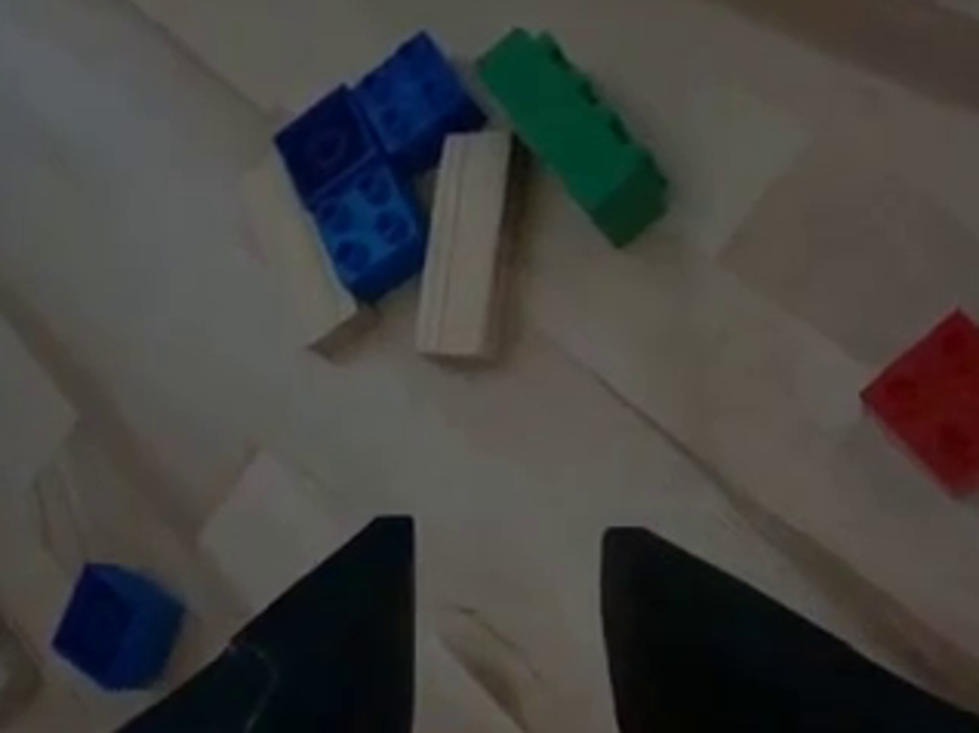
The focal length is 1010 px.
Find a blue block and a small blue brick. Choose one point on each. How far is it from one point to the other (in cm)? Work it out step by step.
Blue block: pixel (124, 614), depth ≈ 33.6 cm
Small blue brick: pixel (370, 226), depth ≈ 32.3 cm
Gap across the image ≈ 15.3 cm
Depth gap = 33.6 − 32.3 = 1.3 cm
Total distance = √(gap across the image² + depth gap²) = √(15.3² + 1.3²) = 15.4 cm
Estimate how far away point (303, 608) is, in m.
0.082
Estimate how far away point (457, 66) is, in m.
0.346
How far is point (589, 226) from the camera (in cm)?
31.1
